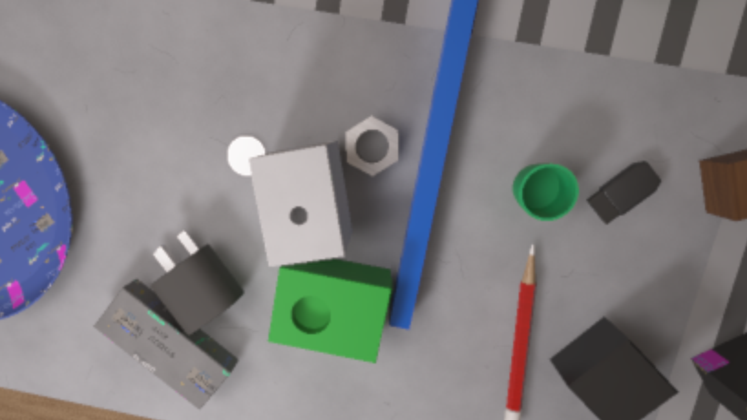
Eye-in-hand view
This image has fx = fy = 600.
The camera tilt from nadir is 8 deg.
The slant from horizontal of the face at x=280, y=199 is 1 deg.
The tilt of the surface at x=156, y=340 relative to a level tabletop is 0 deg.
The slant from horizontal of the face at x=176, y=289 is 2 deg.
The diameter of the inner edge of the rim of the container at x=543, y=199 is 1.2 inches.
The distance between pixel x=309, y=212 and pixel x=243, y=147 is 3.8 inches.
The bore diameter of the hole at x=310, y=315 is 1.0 inches.
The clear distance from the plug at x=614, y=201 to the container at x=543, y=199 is 0.6 inches.
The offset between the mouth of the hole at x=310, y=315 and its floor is 0.4 inches.
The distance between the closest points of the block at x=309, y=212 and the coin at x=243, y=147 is 0.2 inches.
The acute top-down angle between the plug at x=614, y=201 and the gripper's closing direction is 41 deg.
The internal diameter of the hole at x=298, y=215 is 0.4 inches.
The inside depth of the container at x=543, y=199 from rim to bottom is 1.1 inches.
